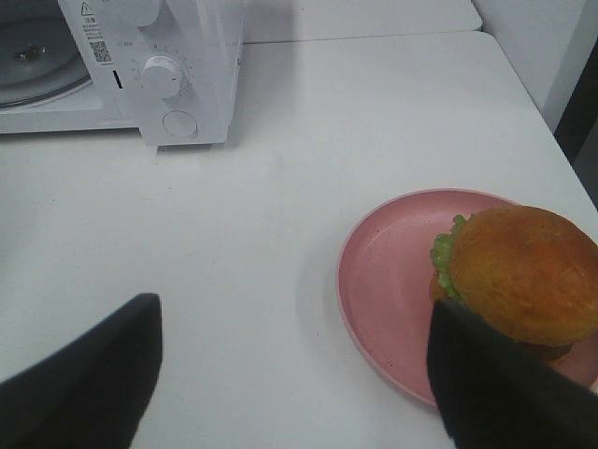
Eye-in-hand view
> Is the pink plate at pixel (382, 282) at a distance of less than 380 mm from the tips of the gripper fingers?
yes
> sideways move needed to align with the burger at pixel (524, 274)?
right 144 mm
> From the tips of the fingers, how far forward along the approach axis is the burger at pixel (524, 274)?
around 156 mm
